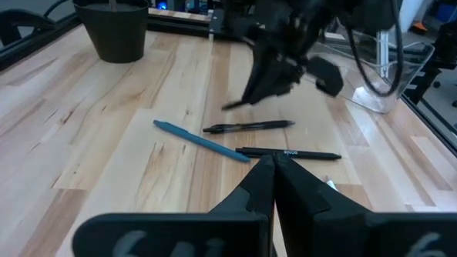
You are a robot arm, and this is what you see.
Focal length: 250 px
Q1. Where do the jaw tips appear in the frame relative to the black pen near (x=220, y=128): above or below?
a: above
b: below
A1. b: below

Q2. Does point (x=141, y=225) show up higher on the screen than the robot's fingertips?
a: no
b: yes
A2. a: no

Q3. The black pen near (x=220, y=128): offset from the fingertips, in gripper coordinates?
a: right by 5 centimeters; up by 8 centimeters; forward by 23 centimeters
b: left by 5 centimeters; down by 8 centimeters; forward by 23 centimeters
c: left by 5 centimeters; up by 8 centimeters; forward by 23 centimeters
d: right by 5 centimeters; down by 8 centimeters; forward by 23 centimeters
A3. b: left by 5 centimeters; down by 8 centimeters; forward by 23 centimeters

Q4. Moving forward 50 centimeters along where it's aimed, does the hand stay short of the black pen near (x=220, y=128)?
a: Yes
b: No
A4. b: No

